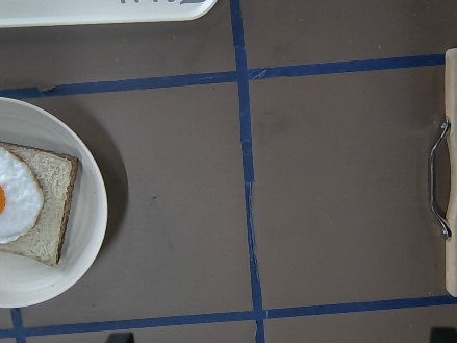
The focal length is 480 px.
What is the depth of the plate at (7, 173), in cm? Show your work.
True size ≈ 19.9 cm
Endpoints: (7, 98), (7, 307)
Apparent size = 307 − 98 = 209 px
Depth = focal length × true size / apparent size = 480 × 19.9 / 209 = 45.7 cm
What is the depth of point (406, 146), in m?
0.462
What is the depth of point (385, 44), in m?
0.445
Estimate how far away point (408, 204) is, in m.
0.471
